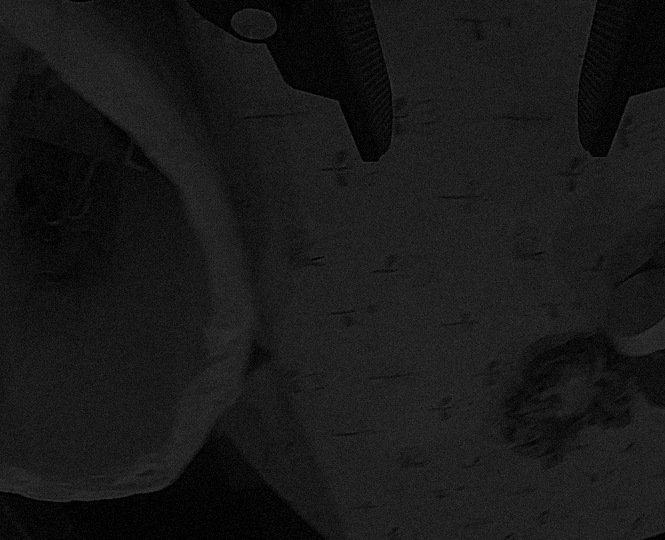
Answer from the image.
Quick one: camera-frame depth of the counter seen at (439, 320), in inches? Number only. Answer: 11.0
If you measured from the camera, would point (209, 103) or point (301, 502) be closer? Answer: point (209, 103)
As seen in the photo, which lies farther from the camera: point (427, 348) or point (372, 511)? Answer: point (372, 511)
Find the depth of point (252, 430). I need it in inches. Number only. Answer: 18.9
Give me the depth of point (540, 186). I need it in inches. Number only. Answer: 9.8
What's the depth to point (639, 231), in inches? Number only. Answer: 10.2
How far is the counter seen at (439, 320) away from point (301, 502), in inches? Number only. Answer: 8.7
